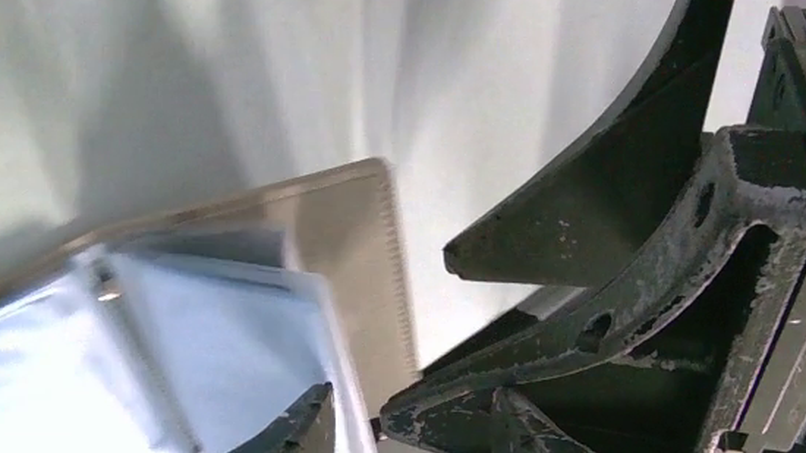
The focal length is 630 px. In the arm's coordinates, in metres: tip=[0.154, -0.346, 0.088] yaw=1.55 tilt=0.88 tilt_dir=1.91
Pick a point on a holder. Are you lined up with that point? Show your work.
Holder: pixel (160, 362)
Where the gripper would land if lowered vertically: (216, 284)
Gap right in the image ~ -0.024 m
Gap up in the image ~ -0.015 m
Image right, in the arm's axes = (cos(yaw), sin(yaw)) = (cos(1.55), sin(1.55)) = (0.021, 1.000)
Image up, in the arm's axes = (-sin(yaw), cos(yaw)) = (-1.000, 0.021)
Move = gap right * image right + gap up * image up = -0.024 * (0.021, 1.000) + (-0.015) * (-1.000, 0.021) = (0.014, -0.024) m
Target = tip + move = (0.154, -0.346) + (0.014, -0.024) = (0.168, -0.370) m
Distance to move = sqrt(0.014**2 + (-0.024)**2) = 0.028 m
Lined up (within 0.02 m)? 0.028 >= 0.02, so no
